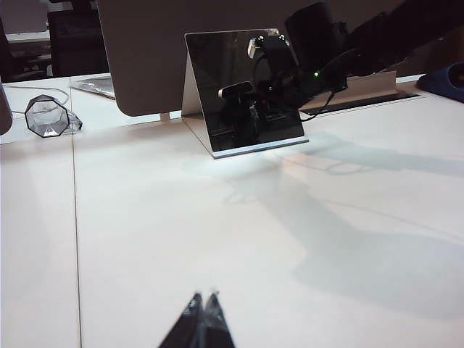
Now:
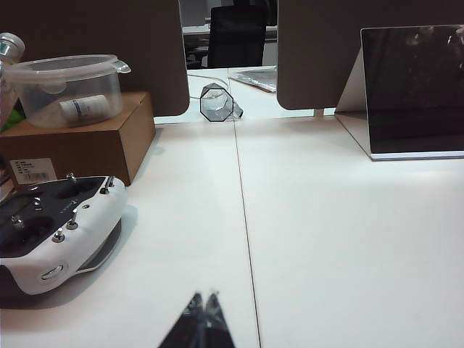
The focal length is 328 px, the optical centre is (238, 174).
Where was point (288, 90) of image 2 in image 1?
[127, 97]
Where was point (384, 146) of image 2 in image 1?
[224, 144]
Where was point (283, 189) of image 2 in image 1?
[122, 201]
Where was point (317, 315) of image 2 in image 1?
[148, 325]
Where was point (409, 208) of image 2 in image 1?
[241, 198]
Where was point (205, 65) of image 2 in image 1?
[51, 75]
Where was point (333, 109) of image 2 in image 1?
[180, 112]
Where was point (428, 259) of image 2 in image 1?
[254, 242]
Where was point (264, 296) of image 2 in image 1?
[91, 323]
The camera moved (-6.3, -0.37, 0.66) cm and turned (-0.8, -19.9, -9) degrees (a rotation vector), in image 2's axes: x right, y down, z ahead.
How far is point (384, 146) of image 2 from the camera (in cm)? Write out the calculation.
In image 1: (224, 144)
Lens distortion: small
Corrected for the turn = (224, 144) rotated by (0.8, 19.9, 9) degrees = (346, 145)
Shift in x = 346 - 384 = -38 px
Pixels from centre = 346 - 238 = 108 px
Depth = (focal length * move right - pixels from centre * move ahead) / shift = (328 * (-6.3) - 108 * 0.66) / (-38) = (-2066.4 - 71.28) / (-38) = -2137.68 / (-38) = 56.3 cm
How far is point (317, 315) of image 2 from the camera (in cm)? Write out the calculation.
In image 1: (148, 325)
Lens distortion: small
Corrected for the turn = (148, 325) rotated by (0.8, 19.9, 9) degrees = (243, 307)
Shift in x = 243 - 317 = -74 px
Pixels from centre = 243 - 238 = 5 px
Depth = (focal length * move right - pixels from centre * move ahead) / shift = (328 * (-6.3) - 5 * 0.66) / (-74) = (-2066.4 - 3.3) / (-74) = -2069.7 / (-74) = 28.0 cm
